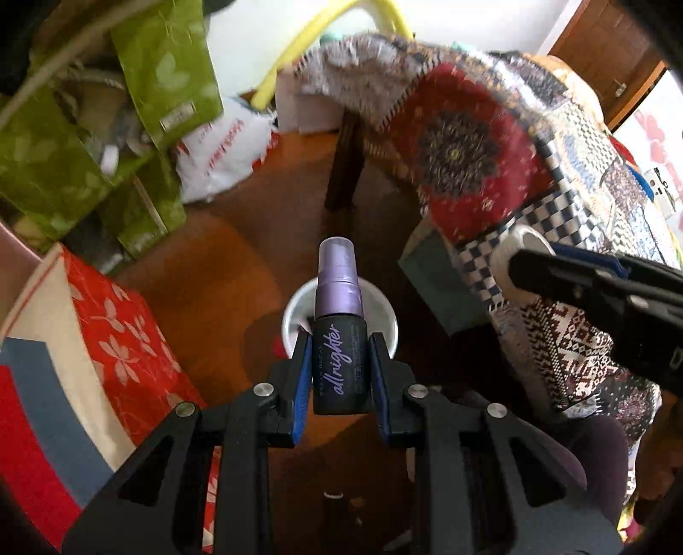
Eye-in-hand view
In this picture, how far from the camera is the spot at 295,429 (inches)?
2.7 inches

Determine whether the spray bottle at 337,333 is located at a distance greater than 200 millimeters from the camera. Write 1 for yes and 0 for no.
0

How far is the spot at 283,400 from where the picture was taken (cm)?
7.5 centimeters

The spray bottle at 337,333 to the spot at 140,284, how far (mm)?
677 millimeters

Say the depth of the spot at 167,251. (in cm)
58.1 centimeters

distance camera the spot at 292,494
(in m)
0.440 meters

